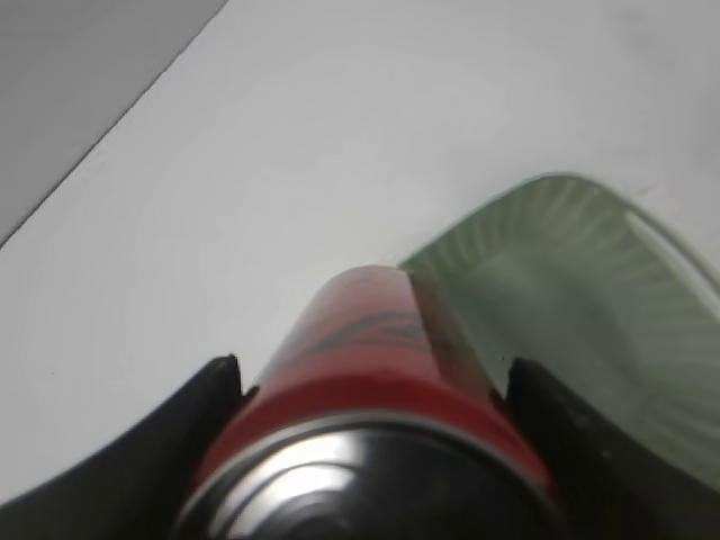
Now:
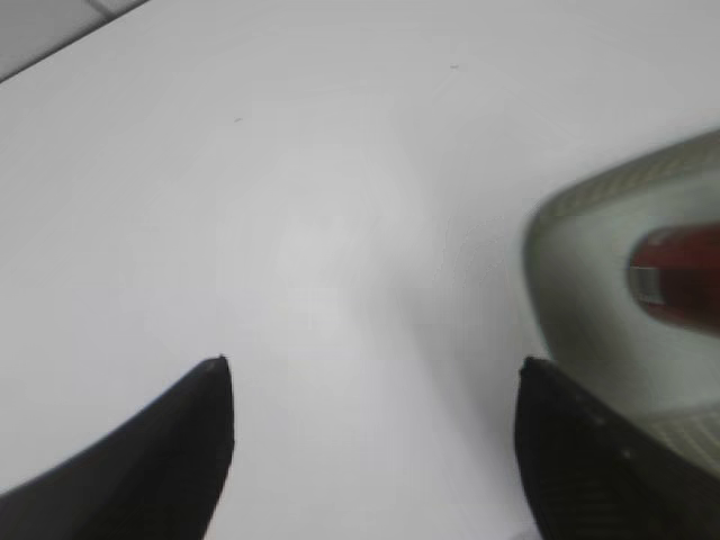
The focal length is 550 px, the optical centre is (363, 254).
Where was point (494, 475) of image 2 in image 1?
out of view
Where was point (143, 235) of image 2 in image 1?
out of view
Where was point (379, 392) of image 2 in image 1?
out of view
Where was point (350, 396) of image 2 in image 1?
out of view
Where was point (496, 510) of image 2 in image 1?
out of view
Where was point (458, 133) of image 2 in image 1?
[200, 300]
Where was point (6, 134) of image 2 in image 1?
out of view
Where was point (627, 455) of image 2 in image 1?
on the gripper
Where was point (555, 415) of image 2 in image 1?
on the gripper
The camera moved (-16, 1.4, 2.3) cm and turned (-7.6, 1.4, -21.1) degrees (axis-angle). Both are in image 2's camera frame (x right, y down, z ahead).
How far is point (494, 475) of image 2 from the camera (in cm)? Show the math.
In image 1: out of view, so can't triangulate
Depth: about 31.1 cm
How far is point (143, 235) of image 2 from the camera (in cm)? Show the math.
In image 1: out of view, so can't triangulate
Depth: about 33.4 cm
